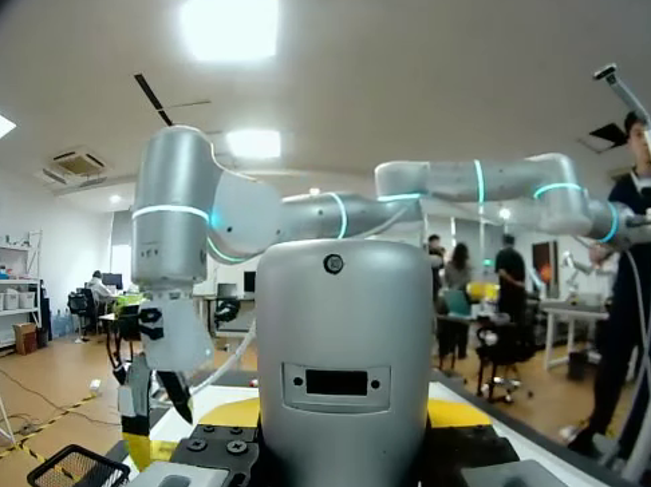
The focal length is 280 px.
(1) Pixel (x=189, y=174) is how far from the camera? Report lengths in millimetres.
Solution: 288 mm
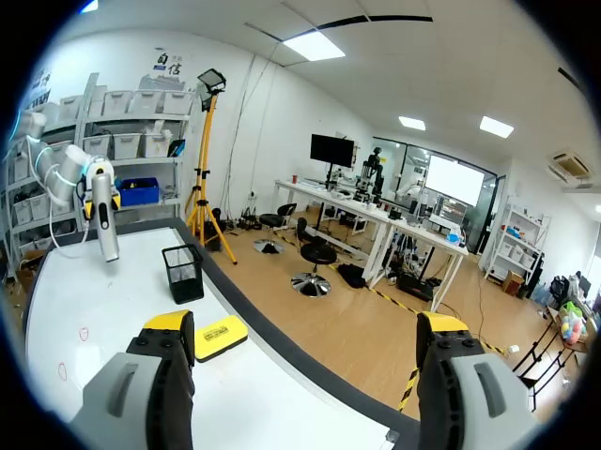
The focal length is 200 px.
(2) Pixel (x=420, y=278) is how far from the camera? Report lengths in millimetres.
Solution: 2017 mm
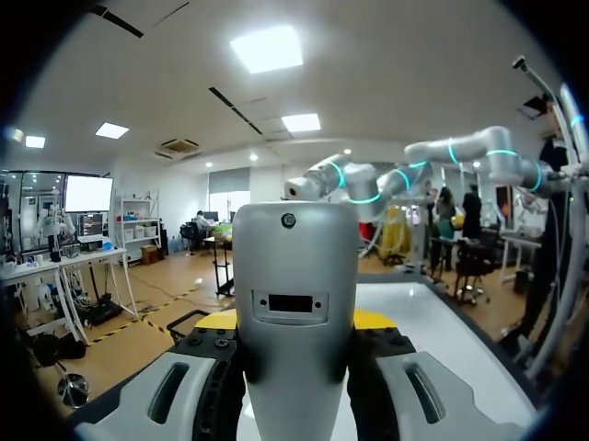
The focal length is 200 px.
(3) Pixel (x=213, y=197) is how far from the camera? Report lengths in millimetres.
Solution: 5361 mm
